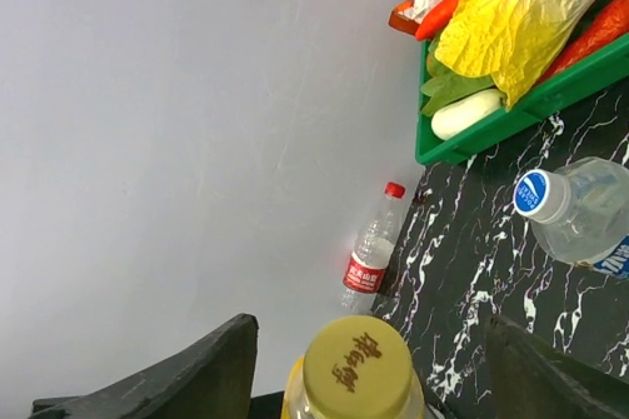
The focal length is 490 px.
Suppose the picture is rotated 360 degrees. Which side of the gripper would the bottle at pixel 603,218 then be on, left or right?
right
A helper must lay a rope straight from the camera to one object. Which requires the longest rope, the yellow cap at pixel 358,362 or the bottle at pixel 603,218?
the bottle
The arm must reach the yellow cap at pixel 358,362, starting from the bottle at pixel 603,218; which direction across the image is that, left or right?
left
When rendering a z-buffer whose values increase with distance from the camera, which has the larger value, the yellow cap at pixel 358,362 or the bottle at pixel 603,218?
the bottle
